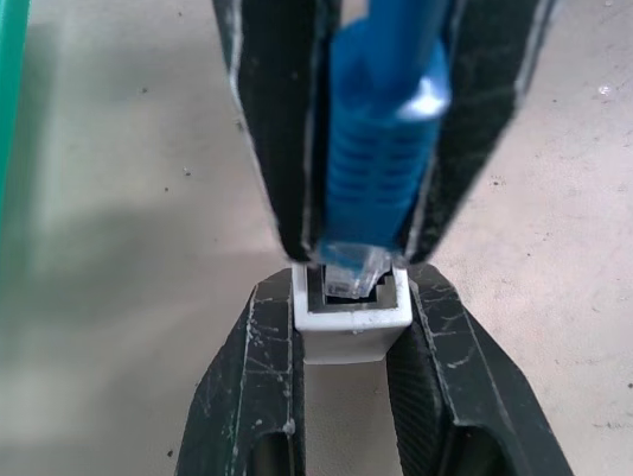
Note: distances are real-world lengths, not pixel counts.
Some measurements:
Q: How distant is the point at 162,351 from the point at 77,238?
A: 3.6 cm
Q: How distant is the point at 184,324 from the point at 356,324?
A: 4.3 cm
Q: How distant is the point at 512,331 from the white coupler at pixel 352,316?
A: 4.0 cm
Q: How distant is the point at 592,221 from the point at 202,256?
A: 8.7 cm
